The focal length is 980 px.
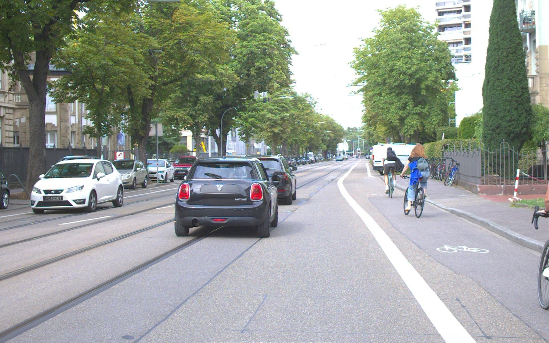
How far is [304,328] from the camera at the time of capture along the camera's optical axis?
8.57 metres

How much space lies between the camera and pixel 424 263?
44.9 ft

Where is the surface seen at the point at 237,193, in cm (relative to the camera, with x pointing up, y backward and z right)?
(-42, -1661, -59)

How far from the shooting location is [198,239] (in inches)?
667

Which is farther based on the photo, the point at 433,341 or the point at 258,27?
the point at 258,27

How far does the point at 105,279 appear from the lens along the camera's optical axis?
1155 cm

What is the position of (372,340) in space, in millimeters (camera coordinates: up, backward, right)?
(-1432, -8184, 836)

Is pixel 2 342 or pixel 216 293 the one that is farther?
pixel 216 293

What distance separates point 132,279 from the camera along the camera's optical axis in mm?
11479

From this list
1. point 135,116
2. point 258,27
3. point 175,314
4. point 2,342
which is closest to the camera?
point 2,342

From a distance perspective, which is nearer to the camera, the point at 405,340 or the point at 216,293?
the point at 405,340

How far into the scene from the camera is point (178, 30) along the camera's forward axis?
51768 millimetres

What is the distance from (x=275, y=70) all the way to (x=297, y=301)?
69799 millimetres

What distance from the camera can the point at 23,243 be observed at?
16.7 meters

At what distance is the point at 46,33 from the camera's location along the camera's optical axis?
35867mm

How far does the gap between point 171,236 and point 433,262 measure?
5503mm

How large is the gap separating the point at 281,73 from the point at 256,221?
62434 millimetres

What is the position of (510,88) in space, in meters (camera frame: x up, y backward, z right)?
(2.61, -32.12, 7.80)

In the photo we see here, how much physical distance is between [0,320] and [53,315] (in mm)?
574

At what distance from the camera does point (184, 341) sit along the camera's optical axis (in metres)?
8.02

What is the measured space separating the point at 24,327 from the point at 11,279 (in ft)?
11.1

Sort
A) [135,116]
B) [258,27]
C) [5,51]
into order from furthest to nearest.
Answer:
[258,27], [135,116], [5,51]

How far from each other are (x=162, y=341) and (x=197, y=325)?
2.48 feet
